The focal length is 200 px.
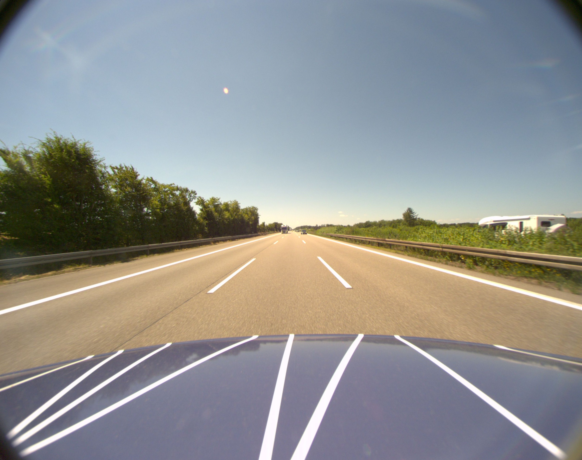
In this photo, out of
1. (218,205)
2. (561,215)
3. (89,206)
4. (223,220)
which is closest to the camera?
(89,206)

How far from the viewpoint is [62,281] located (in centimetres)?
752

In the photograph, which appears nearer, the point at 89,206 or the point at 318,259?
the point at 318,259

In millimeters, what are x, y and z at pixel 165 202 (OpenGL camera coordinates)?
(-12547, 2907, -20266)

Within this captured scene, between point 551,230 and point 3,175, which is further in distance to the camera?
point 551,230

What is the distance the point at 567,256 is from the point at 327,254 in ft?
30.7

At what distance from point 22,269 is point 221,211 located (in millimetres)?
28873

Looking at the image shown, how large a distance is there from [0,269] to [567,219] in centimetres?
3028

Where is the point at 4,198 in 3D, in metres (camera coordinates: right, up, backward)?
(-13.11, 1.52, -9.33)

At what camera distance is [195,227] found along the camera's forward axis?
27261mm

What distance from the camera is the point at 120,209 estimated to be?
15.2m

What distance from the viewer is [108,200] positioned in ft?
45.7

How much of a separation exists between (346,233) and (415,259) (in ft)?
53.0

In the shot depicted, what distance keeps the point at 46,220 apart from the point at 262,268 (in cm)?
1222

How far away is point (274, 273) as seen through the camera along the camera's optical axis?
792 cm

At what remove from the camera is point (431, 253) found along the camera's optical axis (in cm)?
994

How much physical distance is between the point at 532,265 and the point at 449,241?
366cm

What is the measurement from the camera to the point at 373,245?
1746cm

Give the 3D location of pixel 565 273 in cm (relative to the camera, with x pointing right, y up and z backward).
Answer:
(645, -96, -481)

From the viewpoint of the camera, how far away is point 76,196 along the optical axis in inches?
465

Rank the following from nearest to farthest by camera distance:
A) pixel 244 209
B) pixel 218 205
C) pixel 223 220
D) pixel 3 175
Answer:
pixel 3 175
pixel 218 205
pixel 223 220
pixel 244 209

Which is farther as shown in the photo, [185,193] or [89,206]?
[185,193]

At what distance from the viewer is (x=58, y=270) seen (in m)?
10.5
